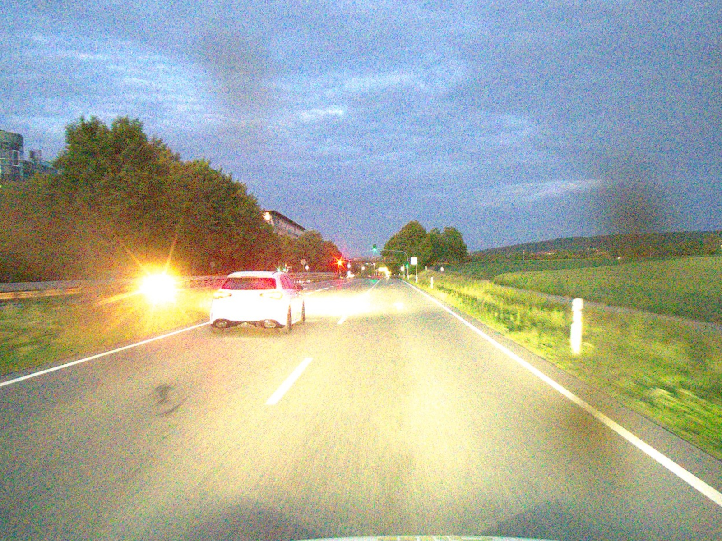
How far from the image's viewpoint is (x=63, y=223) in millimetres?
56985

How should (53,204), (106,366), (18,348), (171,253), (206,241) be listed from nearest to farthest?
(106,366), (18,348), (53,204), (171,253), (206,241)

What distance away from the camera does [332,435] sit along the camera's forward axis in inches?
266

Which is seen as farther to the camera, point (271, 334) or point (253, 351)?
point (271, 334)

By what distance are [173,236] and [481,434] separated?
67.8 metres

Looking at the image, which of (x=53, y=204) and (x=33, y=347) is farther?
(x=53, y=204)

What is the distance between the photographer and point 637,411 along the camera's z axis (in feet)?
25.7

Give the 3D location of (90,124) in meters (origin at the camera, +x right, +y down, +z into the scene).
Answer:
(-20.74, -10.69, 57.03)

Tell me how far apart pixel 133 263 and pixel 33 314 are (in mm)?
44535

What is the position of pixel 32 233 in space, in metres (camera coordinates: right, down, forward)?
(-29.12, -3.12, 66.19)

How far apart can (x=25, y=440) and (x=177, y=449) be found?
56.8 inches

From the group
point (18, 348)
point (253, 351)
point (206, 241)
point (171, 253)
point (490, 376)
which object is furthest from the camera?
point (206, 241)

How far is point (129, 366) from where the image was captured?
1124 centimetres

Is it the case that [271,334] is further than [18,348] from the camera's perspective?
Yes

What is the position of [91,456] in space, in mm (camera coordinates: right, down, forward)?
(-2149, 1423, 5949)

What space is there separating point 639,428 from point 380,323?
13458mm

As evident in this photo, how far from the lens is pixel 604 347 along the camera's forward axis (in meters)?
14.2

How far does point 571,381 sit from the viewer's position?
9864 millimetres

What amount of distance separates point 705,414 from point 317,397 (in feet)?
13.9

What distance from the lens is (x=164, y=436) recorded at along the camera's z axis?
6646mm

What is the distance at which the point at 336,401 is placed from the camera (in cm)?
846

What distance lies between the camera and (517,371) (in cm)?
1080

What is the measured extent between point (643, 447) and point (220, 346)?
369 inches
